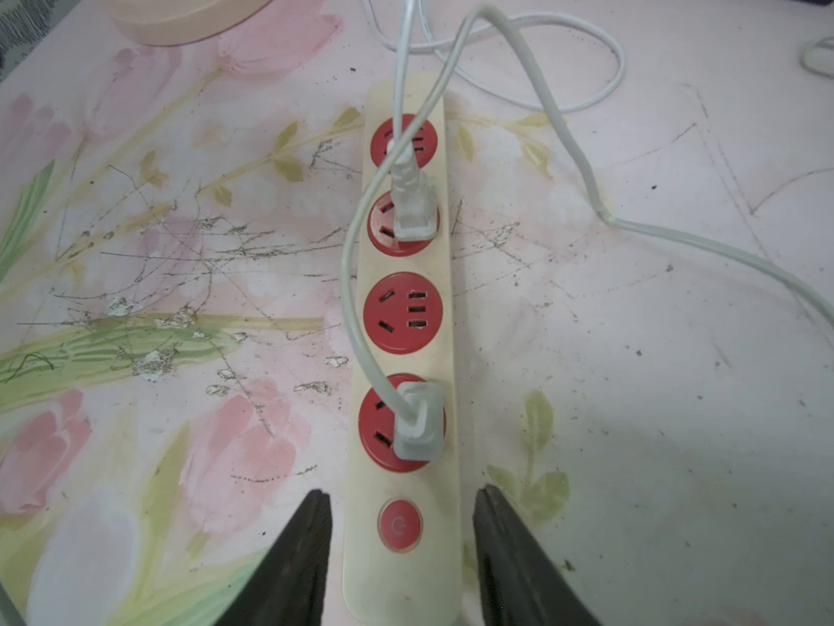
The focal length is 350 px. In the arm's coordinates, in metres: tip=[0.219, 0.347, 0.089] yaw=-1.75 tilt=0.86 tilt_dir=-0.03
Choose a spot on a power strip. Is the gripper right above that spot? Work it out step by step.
Power strip: pixel (402, 585)
Going straight down, the gripper lands at: (420, 490)
Error right in the image ≈ -0.008 m
Error up in the image ≈ -0.030 m
Image right, in the arm's axes = (cos(yaw), sin(yaw)) = (cos(-1.75), sin(-1.75)) = (-0.178, -0.984)
Image up, in the arm's axes = (-sin(yaw), cos(yaw)) = (0.984, -0.178)
Move = error right · image right + error up · image up = -0.008 · (-0.178, -0.984) + (-0.030) · (0.984, -0.178) = (-0.028, 0.013) m
New position = tip + move = (0.219, 0.347) + (-0.028, 0.013) = (0.191, 0.360) m
Distance to move = √((-0.028)² + 0.013²) = 0.031 m
Lined up (within 0.02 m)? 0.031 ≥ 0.02, so no
